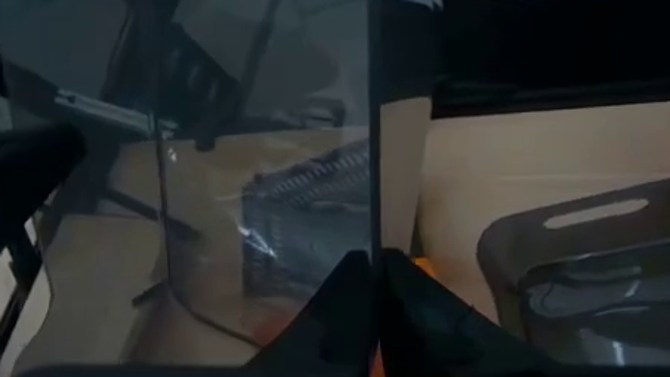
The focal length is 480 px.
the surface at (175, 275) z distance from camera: 19 centimetres.
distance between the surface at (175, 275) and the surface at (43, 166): 6 centimetres.
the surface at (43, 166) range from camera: 18 centimetres.
